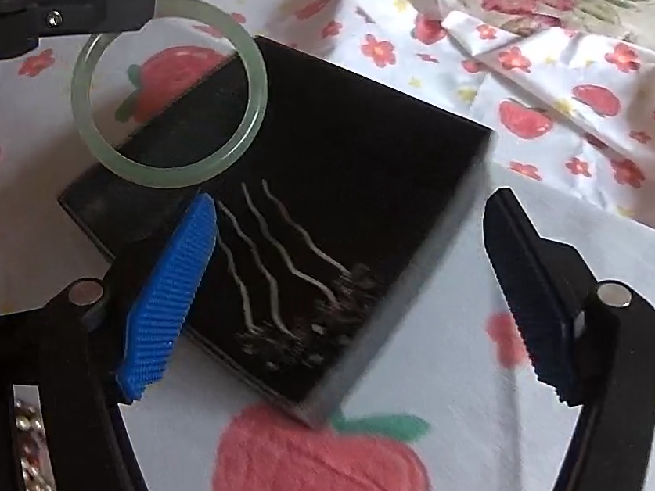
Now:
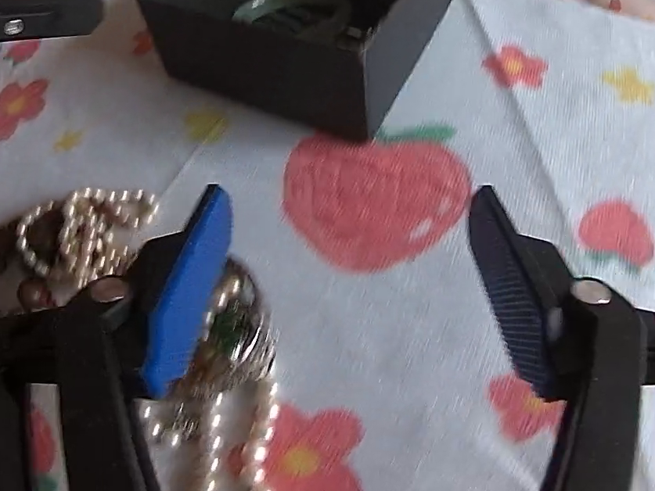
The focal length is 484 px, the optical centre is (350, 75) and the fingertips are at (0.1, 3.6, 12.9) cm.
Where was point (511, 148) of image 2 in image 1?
[489, 456]
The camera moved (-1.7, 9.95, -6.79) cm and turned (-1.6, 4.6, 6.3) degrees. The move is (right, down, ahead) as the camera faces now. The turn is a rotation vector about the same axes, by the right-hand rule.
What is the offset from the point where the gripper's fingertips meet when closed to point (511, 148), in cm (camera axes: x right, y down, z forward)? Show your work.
Same point in image 1: (489, 456)
Lens distortion: too large to triangulate
Depth by eye ≈ 20.8 cm
Right of the camera ≈ 7.3 cm
Down from the camera ≈ 3.3 cm
From the fingertips = (right, down, depth) - fingertips = (7.3, 3.3, 20.8) - (0.1, 3.6, 12.9) = (7.2, -0.3, 7.9) cm
Is that point where the fingertips would close? no
